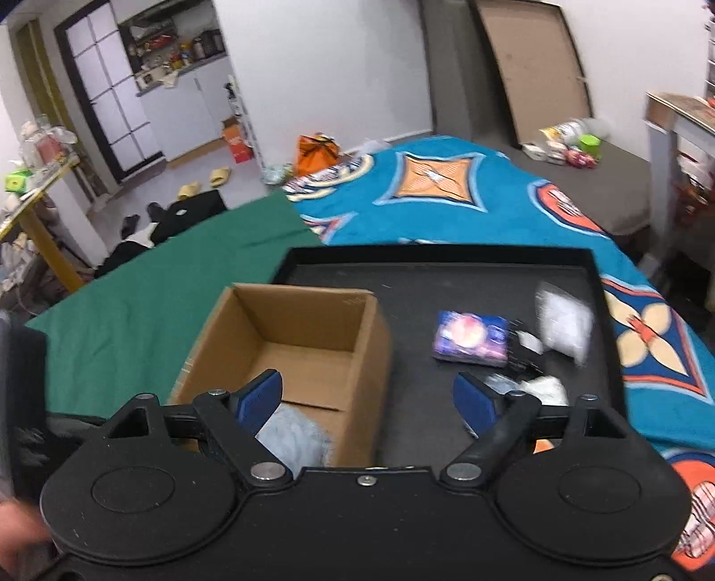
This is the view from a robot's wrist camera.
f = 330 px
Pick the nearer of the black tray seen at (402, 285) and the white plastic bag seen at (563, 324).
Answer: the white plastic bag
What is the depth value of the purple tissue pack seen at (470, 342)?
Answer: 28.9 centimetres
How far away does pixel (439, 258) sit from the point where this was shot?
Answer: 37.9 centimetres
